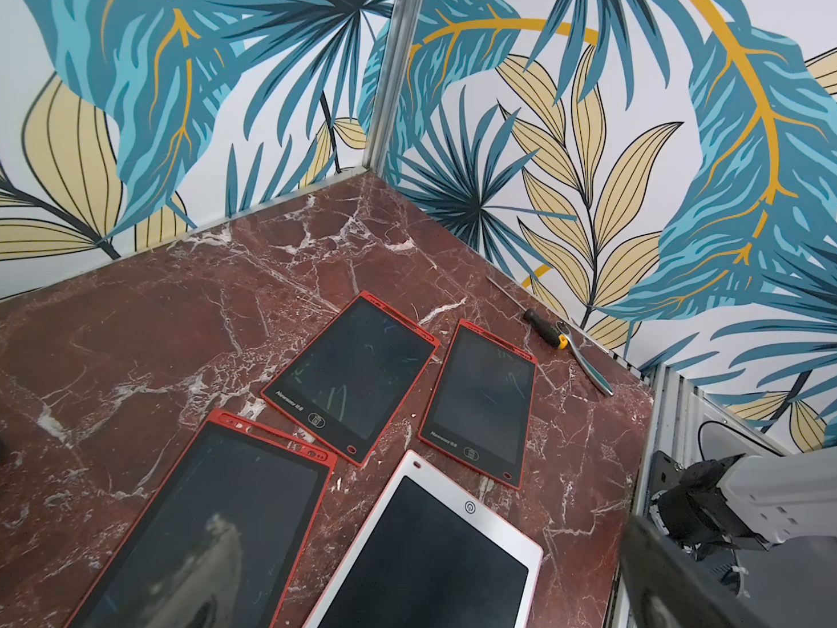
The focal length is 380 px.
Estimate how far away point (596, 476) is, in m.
0.53
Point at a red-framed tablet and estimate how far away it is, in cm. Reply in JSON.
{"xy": [191, 582], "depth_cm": 7.6}
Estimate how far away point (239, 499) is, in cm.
37.3
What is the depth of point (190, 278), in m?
0.52
